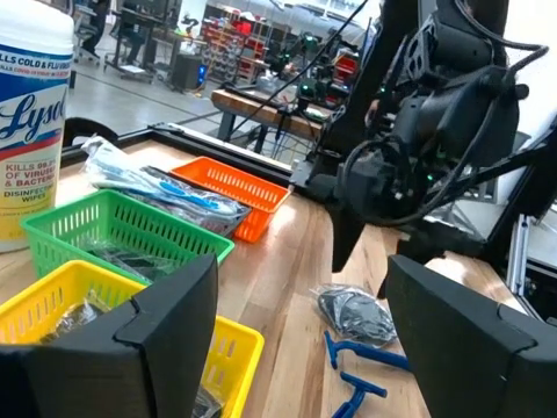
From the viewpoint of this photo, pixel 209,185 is 605 mm away.
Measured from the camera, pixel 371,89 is 646 mm away.
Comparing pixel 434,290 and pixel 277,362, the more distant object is pixel 277,362.
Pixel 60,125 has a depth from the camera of 337 mm.
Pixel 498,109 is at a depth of 295 mm.
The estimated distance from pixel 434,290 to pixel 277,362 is 272 mm.
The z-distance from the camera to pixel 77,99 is 2881 mm.
